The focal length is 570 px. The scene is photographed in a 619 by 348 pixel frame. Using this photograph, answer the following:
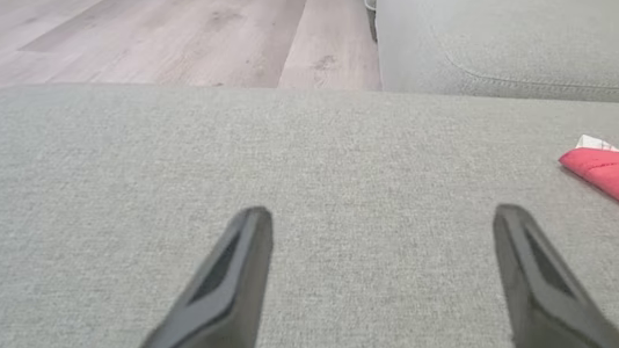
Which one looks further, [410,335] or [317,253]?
[317,253]

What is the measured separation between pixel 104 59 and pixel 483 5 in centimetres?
113.3

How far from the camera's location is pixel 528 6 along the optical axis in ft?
2.630

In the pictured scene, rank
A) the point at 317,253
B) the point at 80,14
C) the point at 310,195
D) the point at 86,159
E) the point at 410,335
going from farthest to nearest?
the point at 80,14 > the point at 86,159 > the point at 310,195 > the point at 317,253 > the point at 410,335

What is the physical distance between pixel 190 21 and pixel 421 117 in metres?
1.700

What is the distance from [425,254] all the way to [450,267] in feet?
0.043

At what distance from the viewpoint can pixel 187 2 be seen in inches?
86.16

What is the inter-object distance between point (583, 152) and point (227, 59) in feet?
4.651

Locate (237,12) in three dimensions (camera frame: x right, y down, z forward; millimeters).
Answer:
(-259, -589, 2104)

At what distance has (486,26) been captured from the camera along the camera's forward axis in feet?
2.387

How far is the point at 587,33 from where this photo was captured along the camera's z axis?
69.2 centimetres

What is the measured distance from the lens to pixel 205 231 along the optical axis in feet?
0.908

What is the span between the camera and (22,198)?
1.012 ft

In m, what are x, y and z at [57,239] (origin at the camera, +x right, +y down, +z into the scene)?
(-0.116, 0.030, 0.276)

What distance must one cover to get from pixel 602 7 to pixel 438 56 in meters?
0.294

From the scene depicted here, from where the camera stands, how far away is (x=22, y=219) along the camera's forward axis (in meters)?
0.291

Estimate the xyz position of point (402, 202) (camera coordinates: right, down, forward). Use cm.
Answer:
(4.9, 1.5, 29.6)

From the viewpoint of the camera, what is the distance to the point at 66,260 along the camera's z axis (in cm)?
26.2

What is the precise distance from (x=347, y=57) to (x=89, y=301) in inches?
60.50

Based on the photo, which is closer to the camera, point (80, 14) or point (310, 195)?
point (310, 195)

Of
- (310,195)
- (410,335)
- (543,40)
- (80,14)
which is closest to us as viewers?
(410,335)

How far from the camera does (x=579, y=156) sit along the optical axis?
1.039ft
